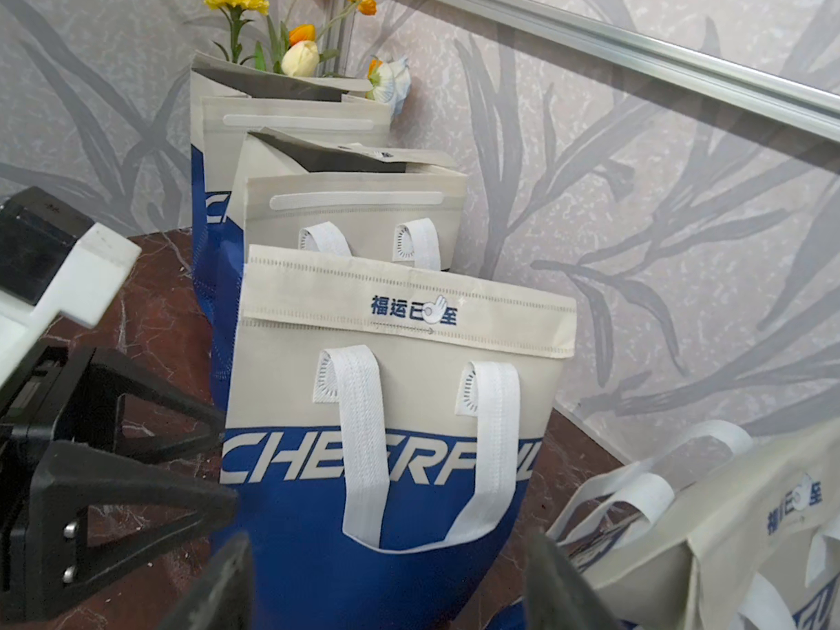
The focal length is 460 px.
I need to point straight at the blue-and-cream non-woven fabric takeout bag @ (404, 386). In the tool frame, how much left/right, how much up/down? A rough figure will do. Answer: The alignment correction needed for the blue-and-cream non-woven fabric takeout bag @ (404, 386) in the end effector's frame is 1 cm to the right and 7 cm down.
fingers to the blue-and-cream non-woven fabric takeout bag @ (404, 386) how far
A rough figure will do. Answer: The blue-and-cream non-woven fabric takeout bag is 15 cm away.
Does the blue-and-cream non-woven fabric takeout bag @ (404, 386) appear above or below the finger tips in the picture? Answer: The blue-and-cream non-woven fabric takeout bag @ (404, 386) appears above the finger tips in the picture.
